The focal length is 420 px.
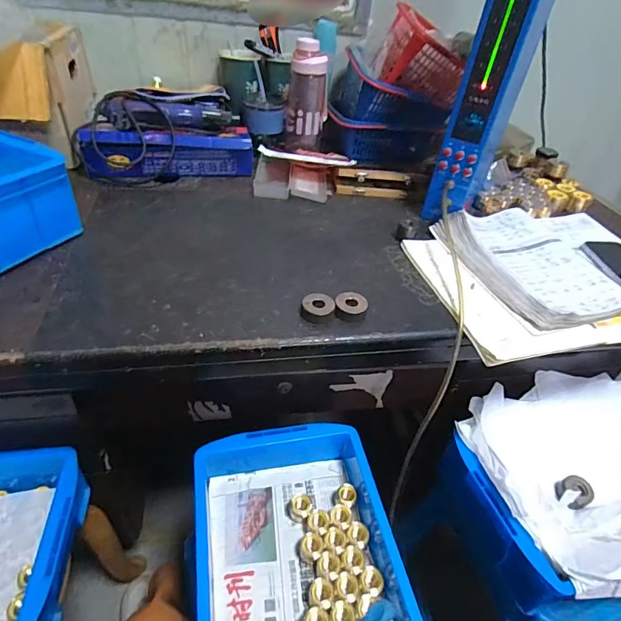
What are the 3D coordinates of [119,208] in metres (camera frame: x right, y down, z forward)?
(-0.305, -0.164, 0.665)

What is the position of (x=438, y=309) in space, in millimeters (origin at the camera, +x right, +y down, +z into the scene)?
(168, -1, 544)

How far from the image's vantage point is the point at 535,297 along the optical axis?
0.572m

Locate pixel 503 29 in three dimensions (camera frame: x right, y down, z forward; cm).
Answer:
(25.1, -36.6, 54.3)

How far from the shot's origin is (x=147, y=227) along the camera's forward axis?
2.078 feet

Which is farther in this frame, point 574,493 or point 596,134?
point 596,134

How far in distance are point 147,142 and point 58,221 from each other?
8.72 inches

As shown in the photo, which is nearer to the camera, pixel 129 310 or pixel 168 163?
pixel 129 310

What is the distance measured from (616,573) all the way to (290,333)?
48.3 cm

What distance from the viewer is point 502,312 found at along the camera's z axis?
0.547 metres

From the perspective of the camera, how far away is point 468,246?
2.120ft

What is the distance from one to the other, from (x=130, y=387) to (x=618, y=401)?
2.615 feet

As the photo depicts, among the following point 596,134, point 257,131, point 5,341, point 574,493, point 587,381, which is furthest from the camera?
point 596,134

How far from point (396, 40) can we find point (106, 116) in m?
0.535

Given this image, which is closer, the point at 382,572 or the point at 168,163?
the point at 382,572

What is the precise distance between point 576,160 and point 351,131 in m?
0.671

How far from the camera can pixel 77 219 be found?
1.893 feet

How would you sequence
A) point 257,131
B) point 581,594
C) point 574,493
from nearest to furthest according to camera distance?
point 581,594
point 574,493
point 257,131

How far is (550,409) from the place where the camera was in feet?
2.225

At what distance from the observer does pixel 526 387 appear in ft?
2.259

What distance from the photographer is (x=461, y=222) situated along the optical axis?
2.222ft

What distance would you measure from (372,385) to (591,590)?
0.364m

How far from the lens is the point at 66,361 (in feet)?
1.417
